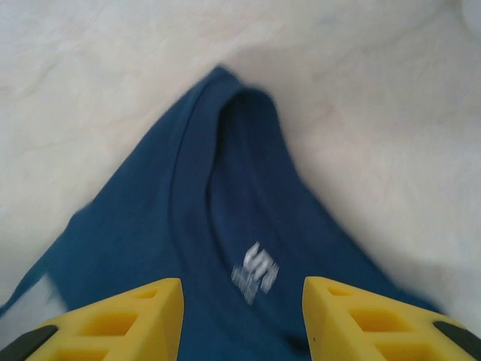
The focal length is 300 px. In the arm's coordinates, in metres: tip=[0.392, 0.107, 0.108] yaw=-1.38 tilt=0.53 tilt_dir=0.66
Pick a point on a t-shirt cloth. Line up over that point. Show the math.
T-shirt cloth: pixel (207, 206)
Going straight down, the gripper lands at: (278, 242)
Error right in the picture ≈ -0.044 m
Error up in the picture ≈ 0.021 m
Picture right, in the arm's axes = (cos(yaw), sin(yaw)) = (cos(-1.38), sin(-1.38)) = (0.190, -0.982)
Picture up, in the arm's axes = (-sin(yaw), cos(yaw)) = (0.982, 0.190)
Move = error right * picture right + error up * picture up = -0.044 * (0.190, -0.982) + 0.021 * (0.982, 0.190) = (0.012, 0.047) m
Goal = tip + move = (0.392, 0.107) + (0.012, 0.047) = (0.404, 0.154) m
Distance to move = sqrt(0.012^2 + 0.047^2) = 0.049 m
Lined up before the move (within 0.02 m)? 0.049 >= 0.02, so no
